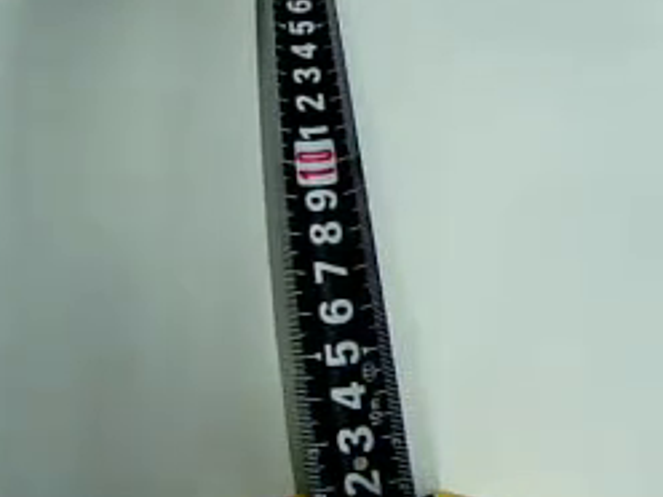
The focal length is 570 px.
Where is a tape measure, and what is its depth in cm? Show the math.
Location: (330, 308)
Edges: (272, 254), (372, 237)
Size in the image = sqrt((372 - 272)**2 + (254 - 237)**2) = 101 px
Physical size ~ 2.5 cm
Distance from the camera = focal length * physical size / size in the image = 570 * 2.5 / 101 = 14.1 cm
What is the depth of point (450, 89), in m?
0.170
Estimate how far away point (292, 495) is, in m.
0.128
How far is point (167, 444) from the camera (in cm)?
13.2
